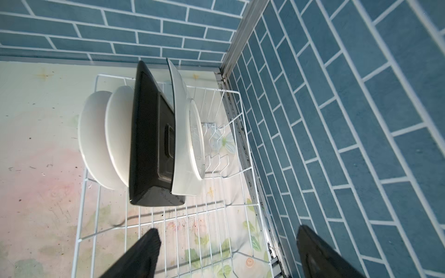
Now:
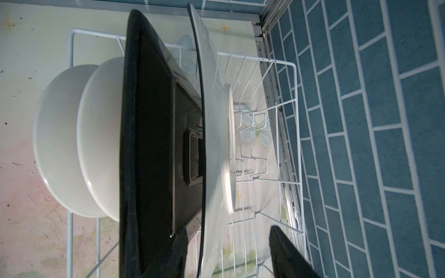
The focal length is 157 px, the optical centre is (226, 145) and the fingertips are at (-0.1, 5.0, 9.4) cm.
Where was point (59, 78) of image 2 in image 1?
[90, 97]
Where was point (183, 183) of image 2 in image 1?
[165, 155]
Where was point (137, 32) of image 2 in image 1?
[140, 71]
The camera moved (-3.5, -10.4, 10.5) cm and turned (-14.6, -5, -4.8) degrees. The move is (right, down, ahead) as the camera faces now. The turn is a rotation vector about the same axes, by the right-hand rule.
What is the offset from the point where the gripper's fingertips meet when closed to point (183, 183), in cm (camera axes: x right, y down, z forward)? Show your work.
Match in image 1: (165, 155)
Lens distortion: small
Without the rotation = (165, 155) rotated by (14.6, 5, 4.8) degrees = (180, 110)
Disparity in y = 110 - 183 = -73 px
Pixels from centre = 110 - 145 = -35 px
Depth = (focal length * move down - pixels from centre * move ahead) / disparity = (157 * (-10.4) - (-35) * 10.5) / (-73) = (-1632.8 - (-367.5)) / (-73) = -1265.3 / (-73) = 17.3 cm
Right of the camera ≈ -4.7 cm
Down from the camera ≈ 3.9 cm
Offset = (right, down, depth) - fingertips = (-4.7, 3.9, 17.3) - (-0.1, 5.0, 9.4) = (-4.6, -1.1, 7.9) cm
Between the fingers? no
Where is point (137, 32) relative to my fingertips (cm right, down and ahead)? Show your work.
Match in image 1: (140, 71)
Lens distortion: small, but non-square pixels can throw off triangulation
Depth ≈ 11.7 cm
Right of the camera ≈ -6.6 cm
Down from the camera ≈ -7.9 cm
Offset = (right, down, depth) - fingertips = (-6.6, -7.9, 11.7) - (-0.1, 5.0, 9.4) = (-6.5, -12.9, 2.3) cm
Between the fingers? no
